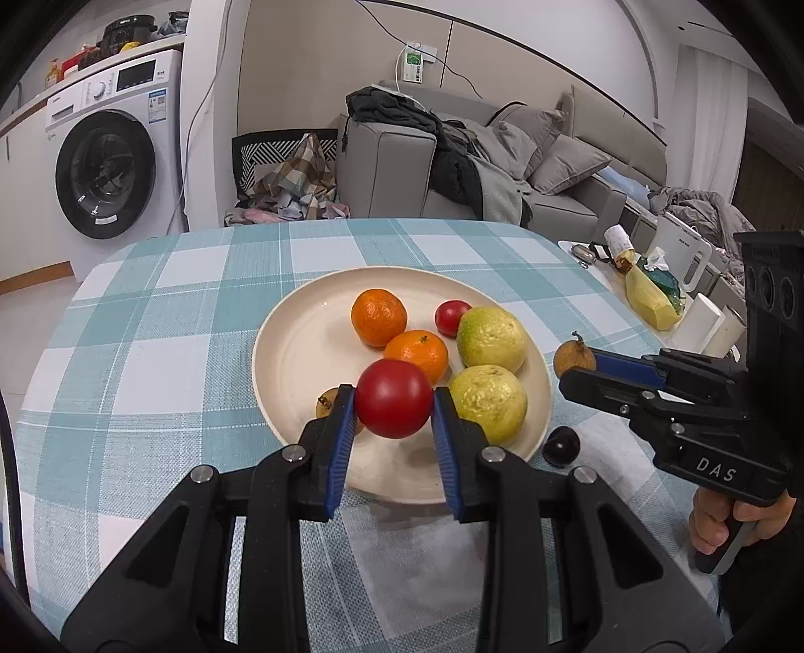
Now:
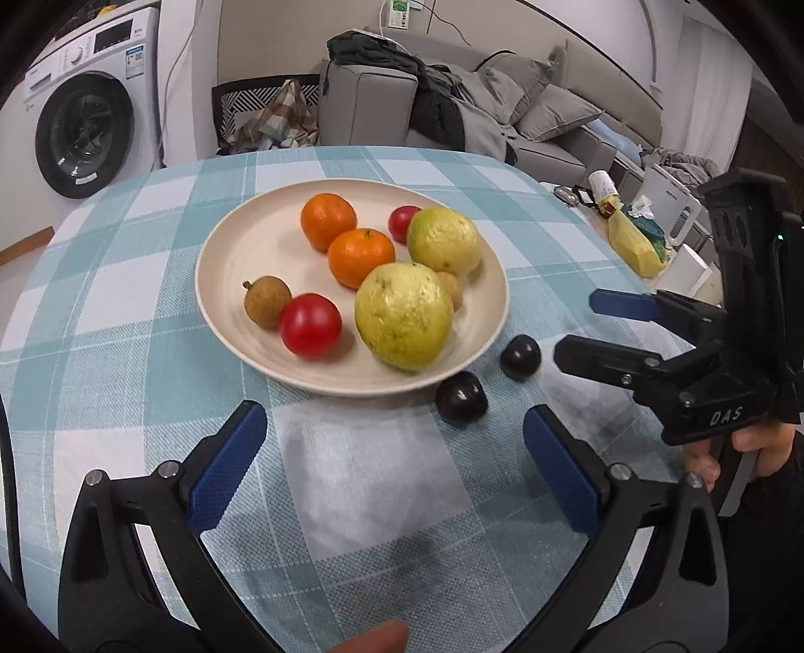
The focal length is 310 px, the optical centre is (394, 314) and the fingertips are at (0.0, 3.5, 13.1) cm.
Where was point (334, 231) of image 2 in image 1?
[388, 331]
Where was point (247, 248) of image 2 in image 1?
[297, 341]
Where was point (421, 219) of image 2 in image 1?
[472, 321]
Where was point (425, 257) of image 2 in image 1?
[478, 360]
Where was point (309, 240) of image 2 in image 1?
[361, 336]
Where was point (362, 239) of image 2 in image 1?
[419, 345]
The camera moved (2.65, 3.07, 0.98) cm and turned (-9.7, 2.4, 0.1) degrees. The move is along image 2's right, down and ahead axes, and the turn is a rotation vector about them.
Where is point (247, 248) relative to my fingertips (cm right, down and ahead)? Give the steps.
Match in image 1: (297, 341)
Lens distortion: too large to triangulate
Depth ≈ 19.4 cm
Right of the camera ≈ -10.2 cm
Down from the camera ≈ -4.6 cm
Offset = (right, down, depth) − fingertips = (-10.2, -4.6, 19.4) − (0.0, 3.5, 13.1) = (-10.2, -8.1, 6.3) cm
Would closing now pinch that exact spot? no
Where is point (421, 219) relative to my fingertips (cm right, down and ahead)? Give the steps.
Match in image 1: (472, 321)
Lens distortion: small
Corrected for the turn = (472, 321) rotated by (9.7, -2.4, -0.1) degrees = (459, 268)
Disparity in y = 268 − 219 = 49 px
Pixels from centre = 268 − 314 = -46 px
Depth = (focal length × move down − pixels from centre × move ahead) ÷ disparity = (310 × 3.07 − (-46) × 0.98) ÷ 49 = (951.7 − (-45.08)) ÷ 49 = 996.78 ÷ 49 = 20.3 cm
Right of the camera ≈ 1.8 cm
Down from the camera ≈ -6.5 cm
Offset = (right, down, depth) − fingertips = (1.8, -6.5, 20.3) − (0.0, 3.5, 13.1) = (1.8, -10.0, 7.2) cm
Would closing now pinch that exact spot? no
